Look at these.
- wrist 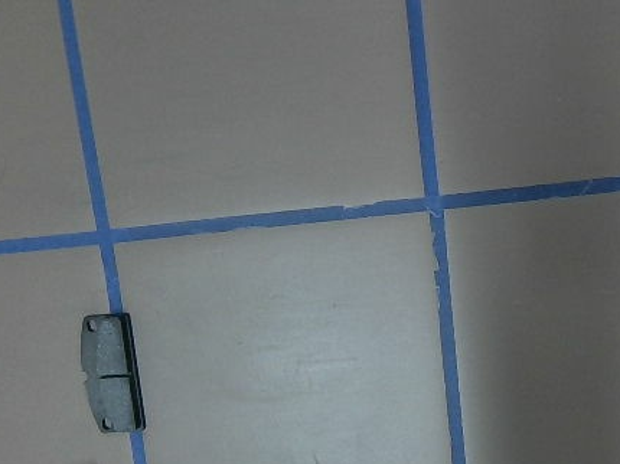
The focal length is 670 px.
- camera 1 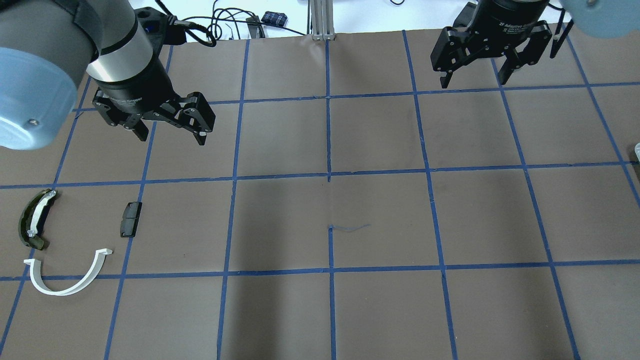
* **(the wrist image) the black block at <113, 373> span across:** 4 centimeters
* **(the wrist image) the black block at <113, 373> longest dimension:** 9 centimeters
